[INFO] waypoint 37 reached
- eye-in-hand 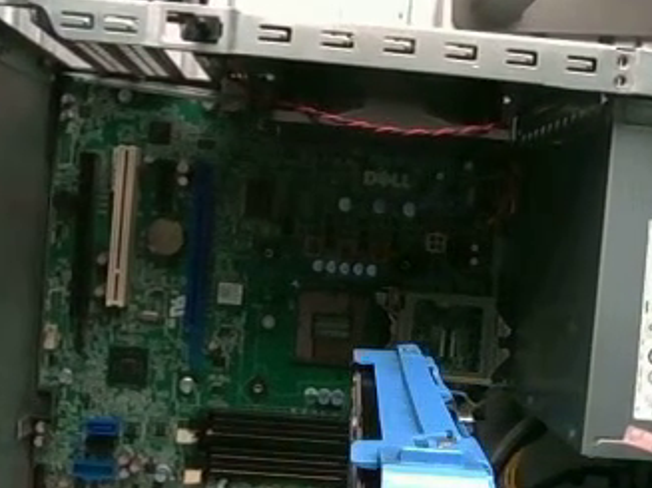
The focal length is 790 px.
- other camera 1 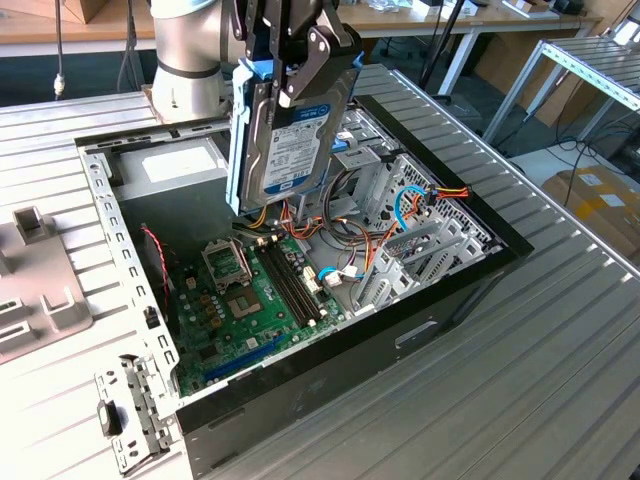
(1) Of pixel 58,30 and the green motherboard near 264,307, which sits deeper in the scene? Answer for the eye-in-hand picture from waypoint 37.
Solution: The green motherboard near 264,307, it's more distant.
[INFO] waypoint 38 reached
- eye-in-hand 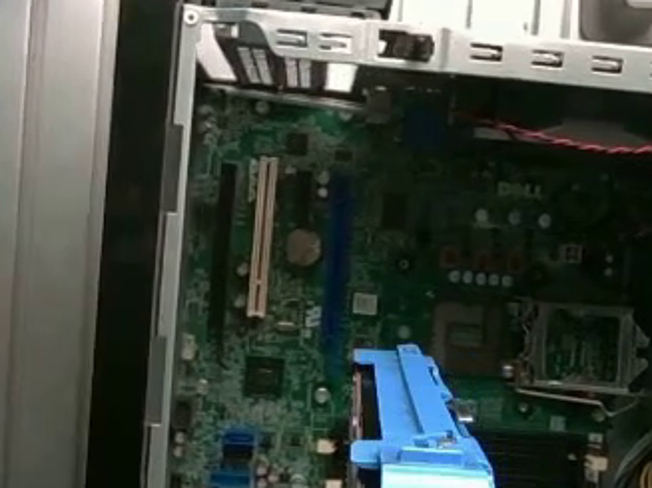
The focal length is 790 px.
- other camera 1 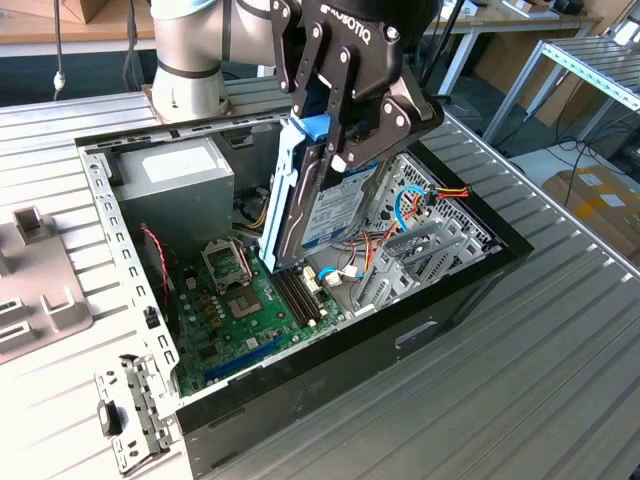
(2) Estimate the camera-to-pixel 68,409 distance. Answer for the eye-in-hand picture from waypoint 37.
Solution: Looks like 43.3 centimeters.
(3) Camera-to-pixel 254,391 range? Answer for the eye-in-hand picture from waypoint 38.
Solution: It's roughly 43.1 centimeters from the lens.
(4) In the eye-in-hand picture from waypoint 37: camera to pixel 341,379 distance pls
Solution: Roughly 43.6 centimeters from the viewpoint.
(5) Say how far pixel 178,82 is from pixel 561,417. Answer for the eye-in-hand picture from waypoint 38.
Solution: I get 28.7 centimeters.
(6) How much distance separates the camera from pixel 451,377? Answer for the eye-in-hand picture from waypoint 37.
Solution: I'd estimate 42.0 centimeters.
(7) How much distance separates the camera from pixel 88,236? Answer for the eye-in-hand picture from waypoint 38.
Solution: Roughly 44.6 centimeters.
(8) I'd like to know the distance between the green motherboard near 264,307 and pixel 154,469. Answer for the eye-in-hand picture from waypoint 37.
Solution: Around 10.8 centimeters, point to point.
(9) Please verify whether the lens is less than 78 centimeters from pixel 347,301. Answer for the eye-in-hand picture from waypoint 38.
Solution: yes
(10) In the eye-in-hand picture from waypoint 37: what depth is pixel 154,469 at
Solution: It's 43.5 centimeters away.
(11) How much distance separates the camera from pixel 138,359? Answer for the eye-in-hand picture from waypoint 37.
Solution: About 43.1 centimeters.
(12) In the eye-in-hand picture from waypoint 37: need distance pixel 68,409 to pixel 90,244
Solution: They're about 9.1 centimeters apart.
